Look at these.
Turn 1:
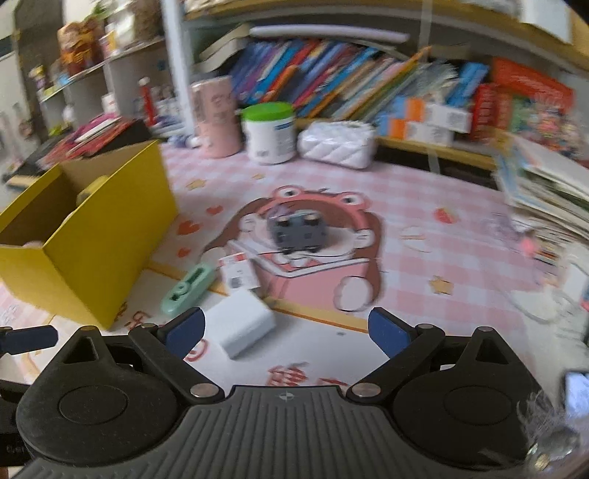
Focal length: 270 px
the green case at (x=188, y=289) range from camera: 26.1 centimeters
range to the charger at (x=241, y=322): 21.9 centimeters
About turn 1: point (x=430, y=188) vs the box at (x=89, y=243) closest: the box at (x=89, y=243)
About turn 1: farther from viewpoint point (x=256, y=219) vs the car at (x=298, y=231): point (x=256, y=219)
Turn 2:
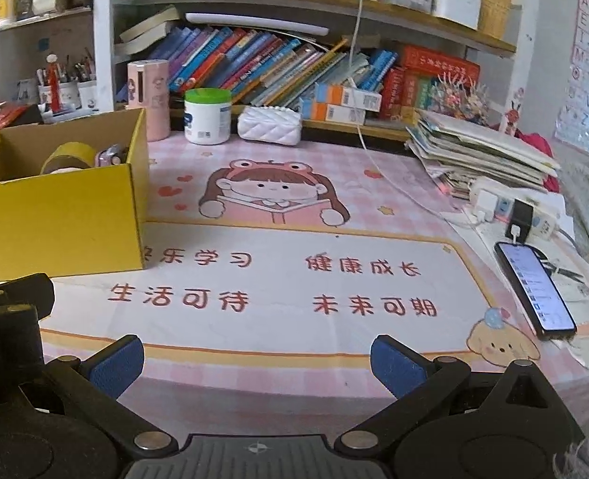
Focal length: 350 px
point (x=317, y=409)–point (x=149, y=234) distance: 28.3 centimeters
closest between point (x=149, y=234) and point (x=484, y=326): point (x=484, y=326)
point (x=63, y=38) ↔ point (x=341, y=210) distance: 104.7 centimeters
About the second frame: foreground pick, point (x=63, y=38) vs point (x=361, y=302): point (x=361, y=302)
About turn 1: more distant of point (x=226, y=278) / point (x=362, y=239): point (x=362, y=239)
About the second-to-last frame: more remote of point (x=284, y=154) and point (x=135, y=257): point (x=284, y=154)
